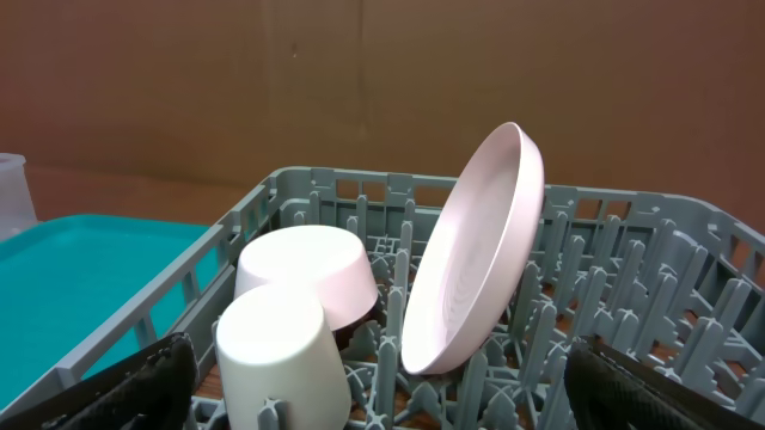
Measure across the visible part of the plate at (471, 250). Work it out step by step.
Actual size ≈ 15.0 cm
Opposite edges: (428, 374), (524, 133)
Size in the image = √((524 - 428)² + (374 - 133)²) = 259 px
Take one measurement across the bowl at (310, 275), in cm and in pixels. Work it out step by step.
Actual size ≈ 11.4 cm
Opposite edges: (243, 248), (377, 292)
Size in the image = √((377 - 243)² + (292 - 248)²) = 141 px
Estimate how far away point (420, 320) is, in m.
0.314
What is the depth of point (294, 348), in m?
0.195
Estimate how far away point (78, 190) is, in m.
0.664
